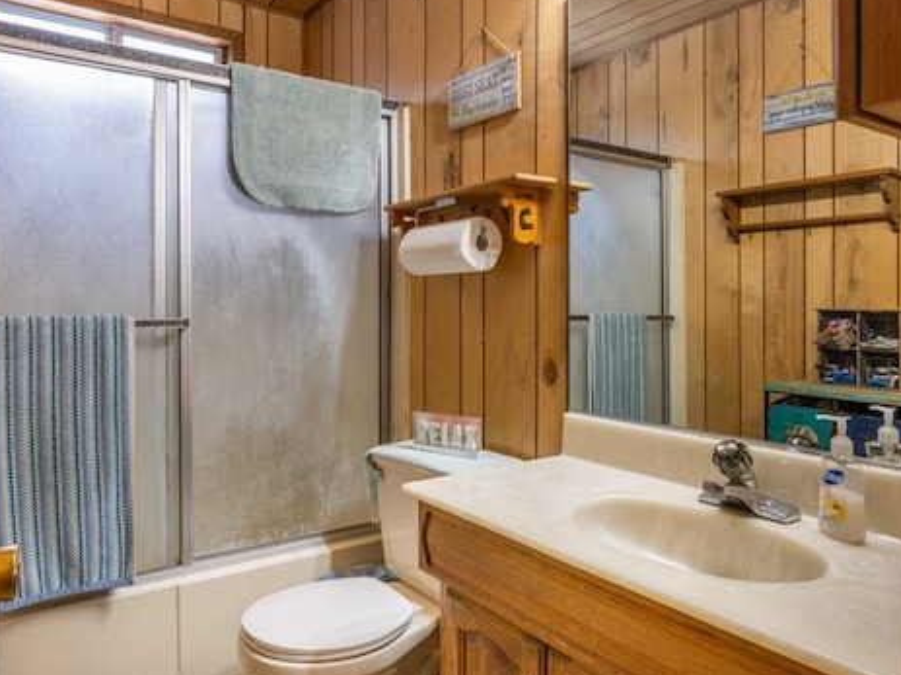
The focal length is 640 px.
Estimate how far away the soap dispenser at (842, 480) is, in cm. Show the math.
Edges: (842, 415), (842, 542)
Real size: about 20.6 cm
Apparent size = 542 - 415 = 127 px
Distance from the camera = focal length * real size / apparent size = 640 * 20.6 / 127 = 103.8 cm
